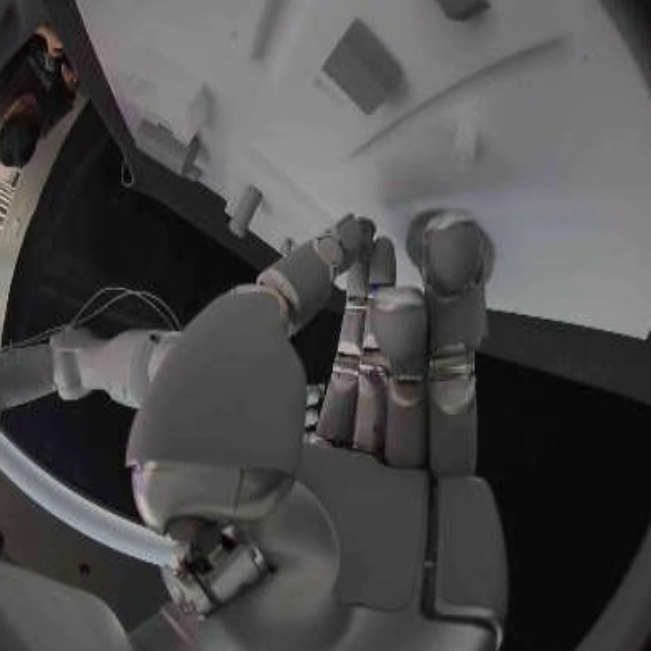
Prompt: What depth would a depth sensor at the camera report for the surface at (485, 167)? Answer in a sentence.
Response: The estimated depth of the surface at (485, 167) from the camera is 7.9cm.

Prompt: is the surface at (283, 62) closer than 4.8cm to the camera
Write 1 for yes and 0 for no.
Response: 0

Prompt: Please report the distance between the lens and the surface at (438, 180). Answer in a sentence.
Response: The camera's distance to the surface at (438, 180) comes out to 10.2cm.

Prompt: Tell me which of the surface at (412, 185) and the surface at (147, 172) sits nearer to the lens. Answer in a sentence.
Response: Between the surface at (147, 172) and the surface at (412, 185), the nearer to the camera turns out to be the surface at (412, 185).

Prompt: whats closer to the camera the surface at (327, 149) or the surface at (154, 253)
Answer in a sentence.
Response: From the camera's viewpoint, the closer of the surface at (327, 149) and the surface at (154, 253) is the surface at (327, 149).

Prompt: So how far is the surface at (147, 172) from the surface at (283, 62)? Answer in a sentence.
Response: The actual distance between the surface at (147, 172) and the surface at (283, 62) is close to 41.3cm.

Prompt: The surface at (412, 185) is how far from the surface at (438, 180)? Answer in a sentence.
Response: As the crow flies, the surface at (438, 180) to the surface at (412, 185) is 1.7cm.

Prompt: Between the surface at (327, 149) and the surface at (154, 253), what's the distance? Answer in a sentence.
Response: The straight-line distance between the surface at (327, 149) and the surface at (154, 253) is 55.7cm.

